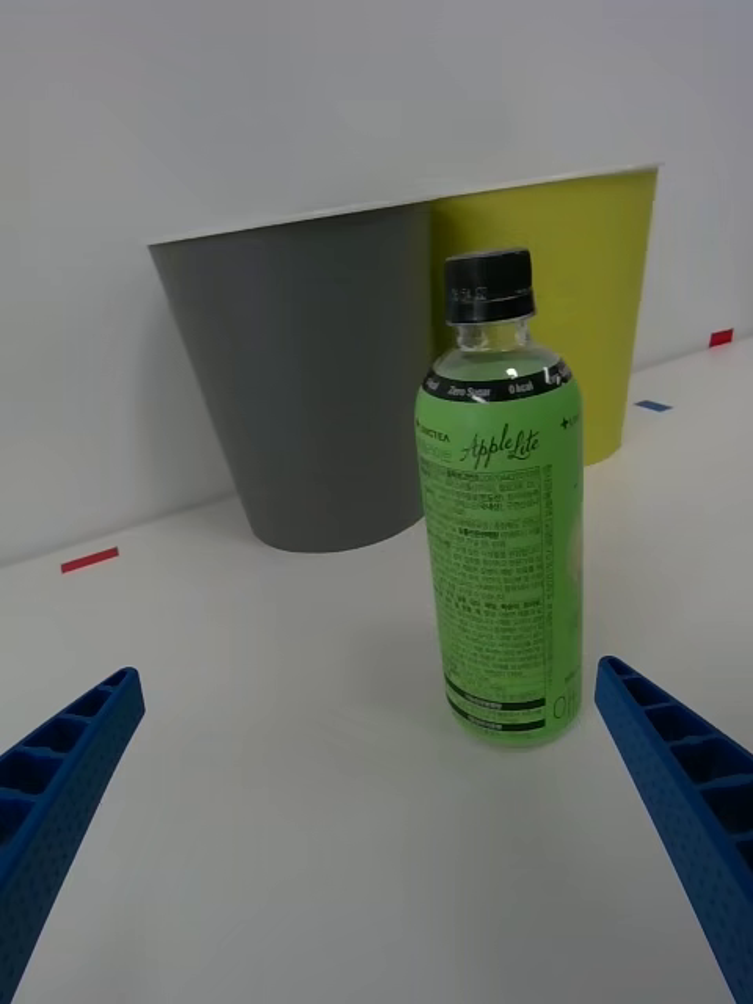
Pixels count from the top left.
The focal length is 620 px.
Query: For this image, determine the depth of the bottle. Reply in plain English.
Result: Around 23.4 cm.
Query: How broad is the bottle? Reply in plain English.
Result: Looks like 6.1 cm.
